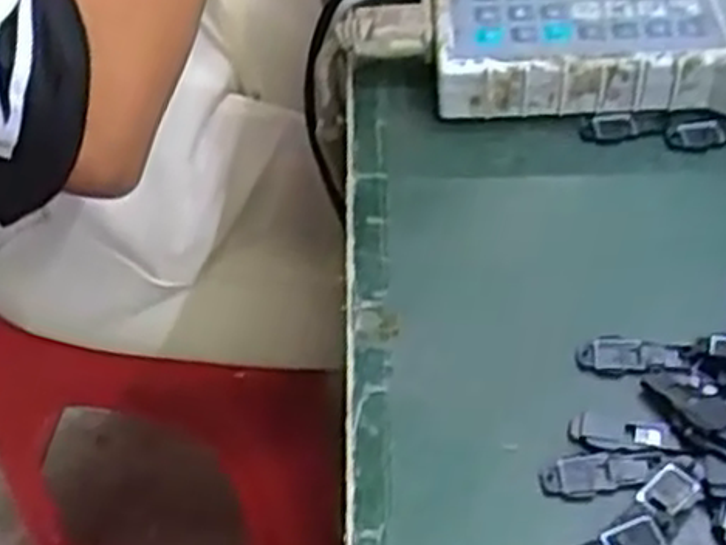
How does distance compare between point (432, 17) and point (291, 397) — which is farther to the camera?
point (291, 397)

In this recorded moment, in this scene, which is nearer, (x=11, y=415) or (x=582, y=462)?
(x=582, y=462)

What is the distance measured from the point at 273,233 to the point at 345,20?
0.187m

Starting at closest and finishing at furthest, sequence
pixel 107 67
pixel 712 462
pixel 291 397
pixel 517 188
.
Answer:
pixel 712 462
pixel 517 188
pixel 107 67
pixel 291 397

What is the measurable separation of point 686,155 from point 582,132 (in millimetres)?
45

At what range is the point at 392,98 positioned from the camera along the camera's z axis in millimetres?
496

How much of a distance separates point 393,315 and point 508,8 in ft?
0.542

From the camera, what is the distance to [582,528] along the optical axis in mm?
343

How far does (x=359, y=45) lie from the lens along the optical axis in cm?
49.4

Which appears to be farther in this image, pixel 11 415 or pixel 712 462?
pixel 11 415

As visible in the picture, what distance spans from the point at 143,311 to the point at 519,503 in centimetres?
42.0

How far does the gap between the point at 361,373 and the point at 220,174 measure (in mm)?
332

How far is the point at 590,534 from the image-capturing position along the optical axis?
0.341 meters

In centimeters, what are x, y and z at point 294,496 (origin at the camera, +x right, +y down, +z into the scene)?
(-5.2, 17.1, 82.8)

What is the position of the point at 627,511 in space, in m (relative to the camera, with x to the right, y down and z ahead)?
(0.086, 0.077, 0.345)

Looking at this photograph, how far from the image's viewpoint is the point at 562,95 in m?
0.468

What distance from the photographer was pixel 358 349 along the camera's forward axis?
404 mm

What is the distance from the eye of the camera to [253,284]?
70.5 cm

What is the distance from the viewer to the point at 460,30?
0.482 m

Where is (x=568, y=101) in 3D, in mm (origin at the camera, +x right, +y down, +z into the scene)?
(89, -74, 470)

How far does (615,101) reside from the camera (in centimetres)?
47.1

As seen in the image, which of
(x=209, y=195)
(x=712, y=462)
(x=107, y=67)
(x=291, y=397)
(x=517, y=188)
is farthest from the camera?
(x=291, y=397)

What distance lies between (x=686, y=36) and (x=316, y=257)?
28.7cm
